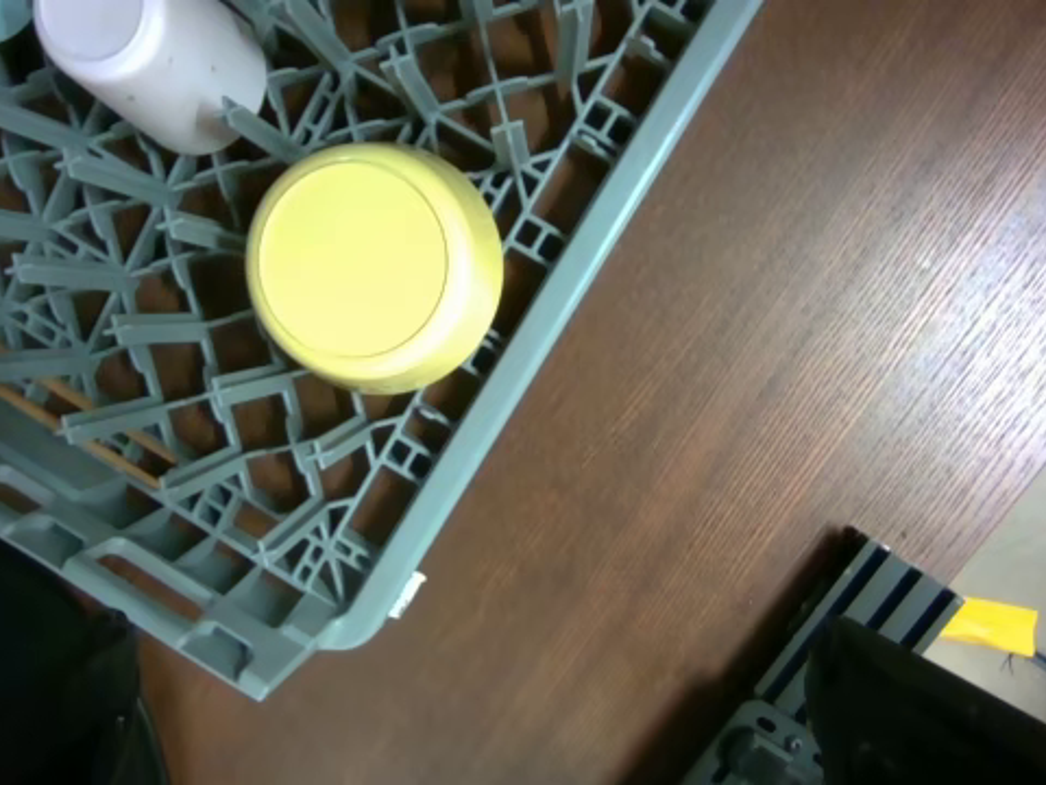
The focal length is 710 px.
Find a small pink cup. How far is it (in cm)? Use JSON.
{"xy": [151, 53], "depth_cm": 28.1}
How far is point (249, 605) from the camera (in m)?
0.37
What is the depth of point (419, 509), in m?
0.37
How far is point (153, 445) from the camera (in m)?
0.39
